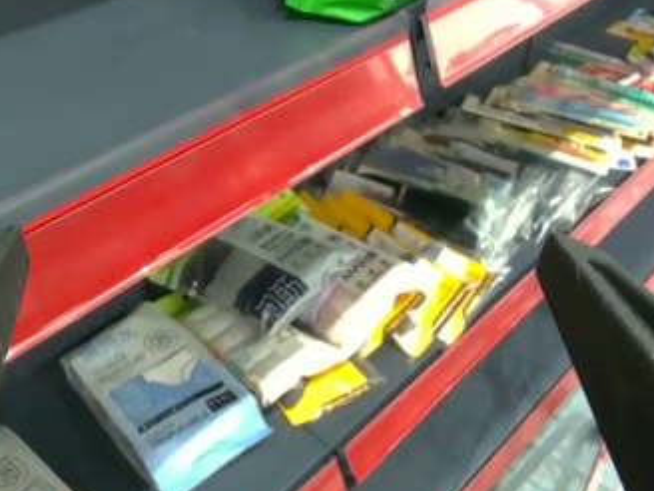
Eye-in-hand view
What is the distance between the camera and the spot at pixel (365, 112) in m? 0.345
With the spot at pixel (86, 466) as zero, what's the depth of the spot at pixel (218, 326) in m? 0.102
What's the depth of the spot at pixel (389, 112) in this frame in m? 0.358
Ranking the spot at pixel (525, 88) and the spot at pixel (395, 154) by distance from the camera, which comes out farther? spot at pixel (525, 88)
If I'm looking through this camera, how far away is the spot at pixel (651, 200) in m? 1.524
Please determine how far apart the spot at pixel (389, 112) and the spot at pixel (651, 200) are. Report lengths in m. 1.338
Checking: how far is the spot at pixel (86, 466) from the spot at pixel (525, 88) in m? 0.903
